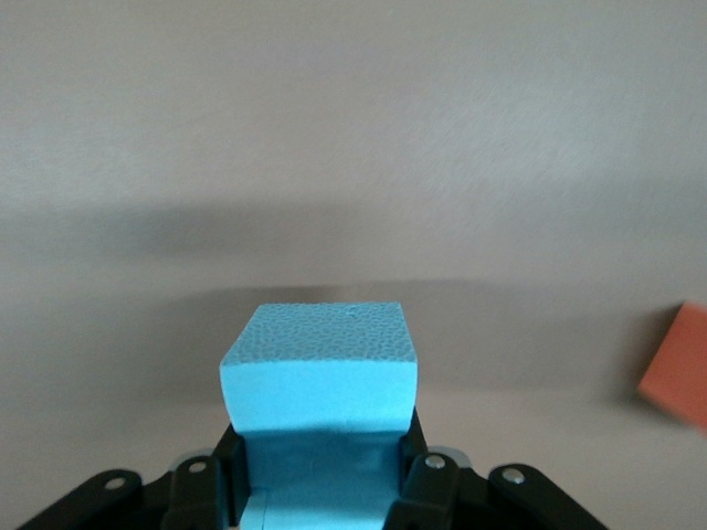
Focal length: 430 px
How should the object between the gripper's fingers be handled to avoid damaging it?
It should be held with gentle, even pressure so that its sides are not dented.
Distance from camera to the orange cube at [676, 364]: does it exceed 17 centimeters? Return JSON.
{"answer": true}
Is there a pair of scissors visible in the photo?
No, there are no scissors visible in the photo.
How far from the sky-blue cube at [322, 369] is the orange cube at [676, 364]? I need it in cm. Return JSON.
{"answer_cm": 22.6}
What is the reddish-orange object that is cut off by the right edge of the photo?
It appears to be a plain block, only part of which is in view.
